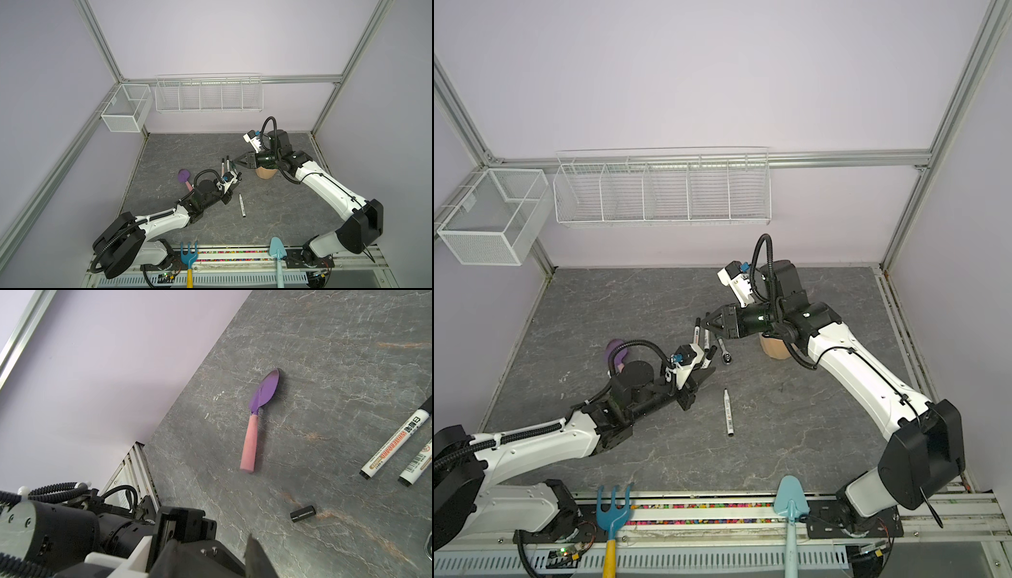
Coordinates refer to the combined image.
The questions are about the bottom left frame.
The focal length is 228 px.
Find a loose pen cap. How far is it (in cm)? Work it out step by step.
Location: (303, 514)
Endpoints: (290, 518), (315, 509)
Size in pixels = sqrt((315 - 290)^2 + (518 - 509)^2) = 27 px
True size: about 3.6 cm
Depth = focal length * true size / size in pixels = 228 * 3.6 / 27 = 30.4 cm
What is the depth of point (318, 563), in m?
0.301
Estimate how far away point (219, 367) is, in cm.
60.9
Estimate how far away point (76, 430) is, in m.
0.651
